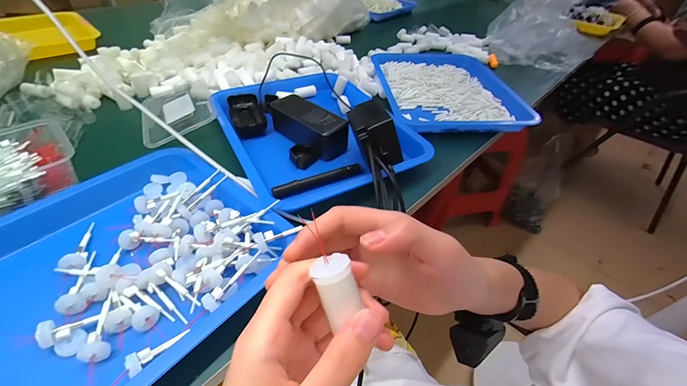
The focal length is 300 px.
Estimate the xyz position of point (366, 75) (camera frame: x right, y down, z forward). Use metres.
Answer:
(0.049, -0.247, 0.632)

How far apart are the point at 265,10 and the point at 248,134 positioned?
36.0cm

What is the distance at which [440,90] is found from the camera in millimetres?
621

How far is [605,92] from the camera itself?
4.808 ft

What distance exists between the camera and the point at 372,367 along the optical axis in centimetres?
42.1

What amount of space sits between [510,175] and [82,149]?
1375mm

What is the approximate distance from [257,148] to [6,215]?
28.9cm

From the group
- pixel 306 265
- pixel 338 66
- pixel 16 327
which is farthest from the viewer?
pixel 338 66

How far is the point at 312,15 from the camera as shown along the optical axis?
2.321 feet

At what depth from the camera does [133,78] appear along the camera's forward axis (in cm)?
55.3

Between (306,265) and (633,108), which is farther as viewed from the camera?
(633,108)

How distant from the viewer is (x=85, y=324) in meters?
0.257

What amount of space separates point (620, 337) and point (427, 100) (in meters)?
0.468

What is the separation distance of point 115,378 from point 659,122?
2.041 metres

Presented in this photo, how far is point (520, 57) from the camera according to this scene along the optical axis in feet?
2.555

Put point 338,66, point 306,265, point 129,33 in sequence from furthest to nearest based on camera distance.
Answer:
1. point 129,33
2. point 338,66
3. point 306,265

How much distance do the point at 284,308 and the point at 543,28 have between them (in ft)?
2.909

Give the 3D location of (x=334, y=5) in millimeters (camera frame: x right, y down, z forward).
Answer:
(-21, -453, 724)

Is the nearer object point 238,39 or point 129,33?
point 238,39

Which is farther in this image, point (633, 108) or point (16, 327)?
point (633, 108)

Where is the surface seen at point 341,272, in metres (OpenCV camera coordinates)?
(-0.001, 0.040, 0.150)

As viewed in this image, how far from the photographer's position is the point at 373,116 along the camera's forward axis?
15.17 inches

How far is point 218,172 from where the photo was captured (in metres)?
0.379
